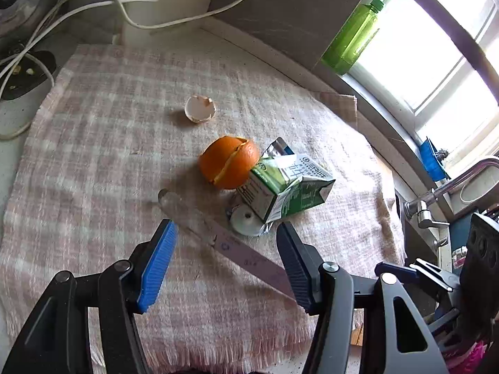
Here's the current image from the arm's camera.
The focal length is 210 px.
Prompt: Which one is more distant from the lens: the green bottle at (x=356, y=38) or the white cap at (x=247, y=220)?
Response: The green bottle is the more distant one.

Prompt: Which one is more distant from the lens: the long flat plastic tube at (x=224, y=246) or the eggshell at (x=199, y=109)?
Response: The eggshell is the more distant one.

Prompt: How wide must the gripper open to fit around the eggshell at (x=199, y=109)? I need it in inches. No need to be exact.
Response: Something like 2 in.

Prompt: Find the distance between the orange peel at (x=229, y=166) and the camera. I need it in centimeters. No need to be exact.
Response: Its depth is about 22 cm.

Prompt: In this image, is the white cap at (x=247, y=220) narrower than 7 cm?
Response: Yep

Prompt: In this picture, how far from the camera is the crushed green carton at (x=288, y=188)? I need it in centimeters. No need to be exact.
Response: 21 cm or so.

